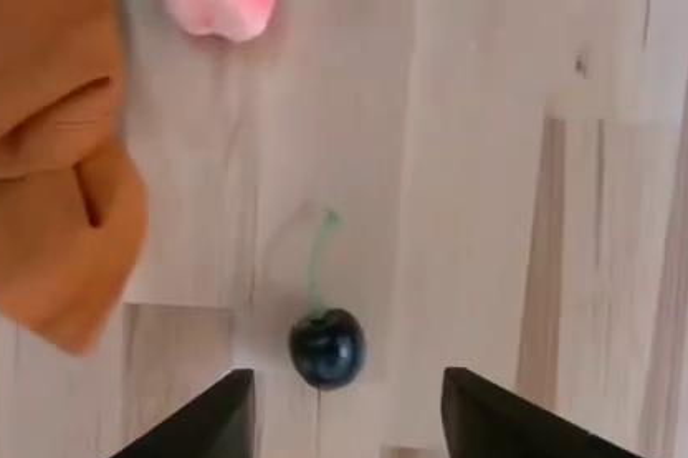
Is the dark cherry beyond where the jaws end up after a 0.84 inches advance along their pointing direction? yes
